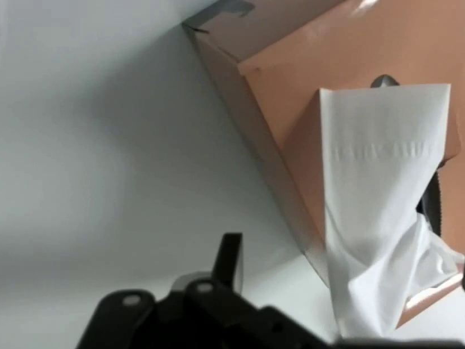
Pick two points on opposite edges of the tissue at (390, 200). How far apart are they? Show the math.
True span ≈ 11.4 cm
Edge pixels: (388, 85), (394, 328)
Span in pixels = √((394 − 388)² + (328 − 85)²) = 243 px
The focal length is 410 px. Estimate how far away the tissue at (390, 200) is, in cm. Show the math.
Depth = focal length × true span / span in pixels = 410 × 11.4 / 243 = 19.2 cm
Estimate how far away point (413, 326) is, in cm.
54.2
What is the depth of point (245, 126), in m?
0.248
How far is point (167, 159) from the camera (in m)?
0.300
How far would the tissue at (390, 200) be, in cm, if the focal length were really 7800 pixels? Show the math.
Depth = focal length × true span / span in pixels = 7800 × 11.4 / 243 = 365.9 cm
